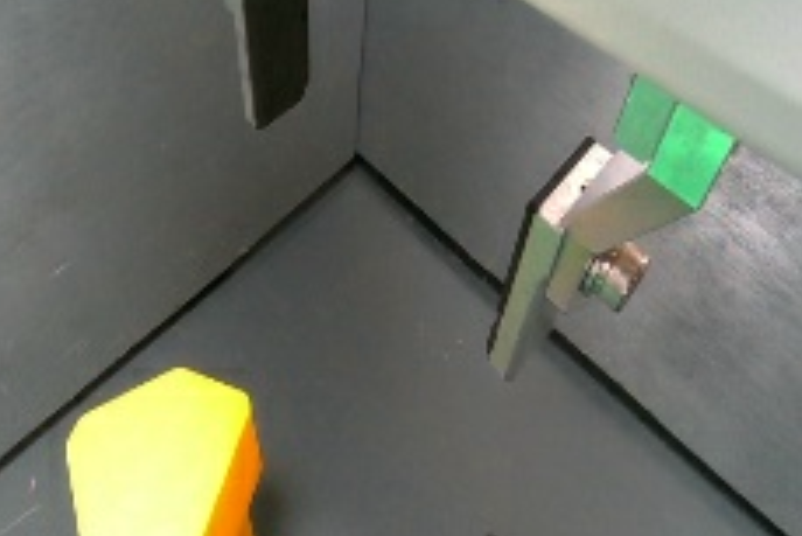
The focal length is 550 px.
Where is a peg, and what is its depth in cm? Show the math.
Pixel: (162, 495)
Edge pixels: (75, 514), (250, 514)
Apparent span = 250 - 75 = 175 px
Real span ~ 6.5 cm
Depth = focal length * real span / apparent span = 550 * 6.5 / 175 = 20.4 cm
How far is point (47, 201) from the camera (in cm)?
30.3
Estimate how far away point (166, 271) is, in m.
0.339
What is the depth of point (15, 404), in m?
0.300
